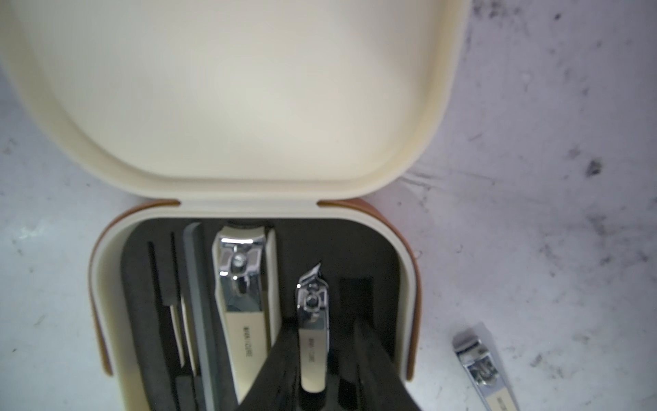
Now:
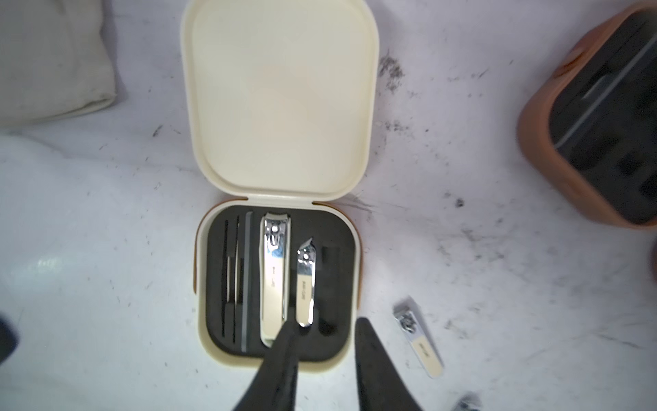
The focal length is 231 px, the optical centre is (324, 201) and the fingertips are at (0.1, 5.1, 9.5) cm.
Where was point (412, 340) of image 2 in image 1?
[488, 395]
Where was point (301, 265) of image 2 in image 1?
[304, 315]
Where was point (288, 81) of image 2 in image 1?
out of view
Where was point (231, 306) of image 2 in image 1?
[186, 380]
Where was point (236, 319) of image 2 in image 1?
[198, 397]
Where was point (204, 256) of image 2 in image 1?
[116, 310]
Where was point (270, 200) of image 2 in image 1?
[230, 202]
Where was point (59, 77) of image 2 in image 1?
out of view
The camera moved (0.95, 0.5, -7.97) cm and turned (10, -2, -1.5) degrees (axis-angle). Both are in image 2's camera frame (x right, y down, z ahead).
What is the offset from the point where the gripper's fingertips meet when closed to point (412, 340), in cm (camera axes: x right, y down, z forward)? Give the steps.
In image 1: (488, 395)
Lens distortion: small
Without the rotation = (488, 395) rotated by (-10, 2, 1.5) degrees = (528, 490)
Shift in y = 490 - 340 = 150 px
Pixels from centre = 490 - 201 = 289 px
Depth = (focal length × move down - pixels from centre × move ahead) / shift = (231 × 0.5 - 289 × (-7.97)) / 150 = (115.5 - (-2303.33)) / 150 = 2418.83 / 150 = 16.1 cm
Right of the camera ≈ 6.2 cm
Down from the camera ≈ 9.1 cm
From the fingertips = (right, down, depth) - fingertips = (6.2, 9.1, 16.1) - (0.1, 5.1, 9.5) = (6.1, 4.0, 6.6) cm
Would the fingertips close on that exact spot? no
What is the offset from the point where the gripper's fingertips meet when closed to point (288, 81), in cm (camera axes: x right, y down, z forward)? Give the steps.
In image 1: out of view, so can't triangulate
Depth by eye ≈ 13.5 cm
Right of the camera ≈ -2.1 cm
Down from the camera ≈ -6.6 cm
From the fingertips = (right, down, depth) - fingertips = (-2.1, -6.6, 13.5) - (0.1, 5.1, 9.5) = (-2.2, -11.7, 4.0) cm
Would the fingertips close on that exact spot? no
